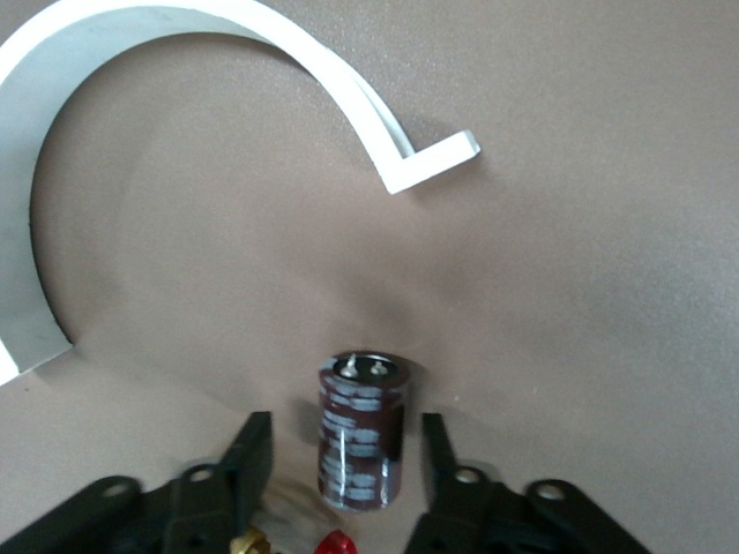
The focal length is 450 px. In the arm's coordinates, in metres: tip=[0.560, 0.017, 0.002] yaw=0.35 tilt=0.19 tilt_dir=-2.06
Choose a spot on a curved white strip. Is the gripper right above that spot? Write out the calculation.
Curved white strip: pixel (191, 21)
Going straight down, the gripper lands at: (345, 451)
Offset right in the picture ≈ -0.041 m
Offset up in the picture ≈ 0.144 m
Picture right, in the arm's axes = (cos(yaw), sin(yaw)) = (cos(0.35), sin(0.35)) = (0.939, 0.343)
Picture up, in the arm's axes = (-sin(yaw), cos(yaw)) = (-0.343, 0.939)
Move = offset right × picture right + offset up × picture up = -0.041 × (0.939, 0.343) + 0.144 × (-0.343, 0.939) = (-0.088, 0.121) m
Goal = tip + move = (0.560, 0.017) + (-0.088, 0.121) = (0.472, 0.138) m
Distance to move = √((-0.088)² + 0.121²) = 0.150 m
Lined up (within 0.02 m)? 0.150 ≥ 0.02, so no
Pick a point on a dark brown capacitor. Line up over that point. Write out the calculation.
Dark brown capacitor: pixel (359, 431)
Going straight down, the gripper lands at: (345, 451)
Offset right in the picture ≈ 0.008 m
Offset up in the picture ≈ 0.019 m
Picture right, in the arm's axes = (cos(yaw), sin(yaw)) = (cos(0.35), sin(0.35)) = (0.939, 0.343)
Picture up, in the arm's axes = (-sin(yaw), cos(yaw)) = (-0.343, 0.939)
Move = offset right × picture right + offset up × picture up = 0.008 × (0.939, 0.343) + 0.019 × (-0.343, 0.939) = (0.001, 0.021) m
Goal = tip + move = (0.560, 0.017) + (0.001, 0.021) = (0.561, 0.038) m
Distance to move = √(0.001² + 0.021²) = 0.021 m
Lined up before moving (within 0.02 m)? 0.021 ≥ 0.02, so no
